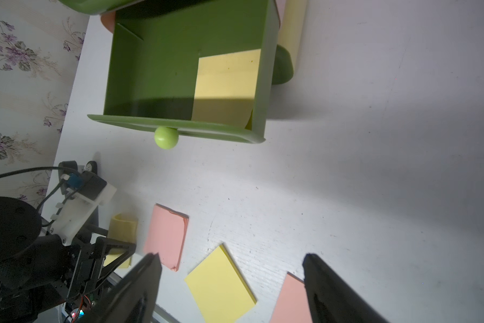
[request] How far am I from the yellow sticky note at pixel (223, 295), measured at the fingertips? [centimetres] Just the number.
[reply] 18.2
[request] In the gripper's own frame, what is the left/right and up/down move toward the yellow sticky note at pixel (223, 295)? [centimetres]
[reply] left by 0.6; down by 16.6
